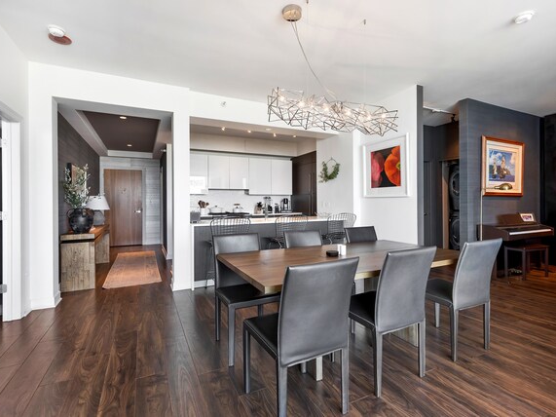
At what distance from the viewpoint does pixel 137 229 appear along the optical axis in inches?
327

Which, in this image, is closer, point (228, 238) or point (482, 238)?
point (228, 238)

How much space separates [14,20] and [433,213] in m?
6.85

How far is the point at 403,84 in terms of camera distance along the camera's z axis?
405 centimetres

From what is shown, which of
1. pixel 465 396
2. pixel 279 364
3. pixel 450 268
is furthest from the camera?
pixel 450 268

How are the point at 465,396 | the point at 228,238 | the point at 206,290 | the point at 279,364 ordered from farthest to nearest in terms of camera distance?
the point at 206,290 > the point at 228,238 > the point at 465,396 > the point at 279,364

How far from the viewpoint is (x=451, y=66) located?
3506 millimetres

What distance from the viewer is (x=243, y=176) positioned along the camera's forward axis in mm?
6869

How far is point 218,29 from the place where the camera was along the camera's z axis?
2.75 m

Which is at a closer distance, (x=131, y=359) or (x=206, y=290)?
(x=131, y=359)

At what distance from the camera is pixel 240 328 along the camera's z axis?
277 cm

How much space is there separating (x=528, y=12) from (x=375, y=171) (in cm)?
258

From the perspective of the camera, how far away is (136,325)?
2.85 m

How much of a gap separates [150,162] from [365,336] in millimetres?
7577

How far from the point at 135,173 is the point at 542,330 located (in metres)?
8.57

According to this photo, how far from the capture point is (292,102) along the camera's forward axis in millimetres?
2596

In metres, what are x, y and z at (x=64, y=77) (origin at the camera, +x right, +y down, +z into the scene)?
(-2.43, -1.49, 3.47)

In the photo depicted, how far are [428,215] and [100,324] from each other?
19.5ft

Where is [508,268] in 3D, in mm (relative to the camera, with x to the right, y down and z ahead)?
(3811, 988, 4952)

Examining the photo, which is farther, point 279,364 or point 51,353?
point 51,353

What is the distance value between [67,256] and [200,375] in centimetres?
305

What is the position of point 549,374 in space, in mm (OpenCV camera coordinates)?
(1808, 1105, 1993)

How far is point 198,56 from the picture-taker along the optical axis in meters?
3.25
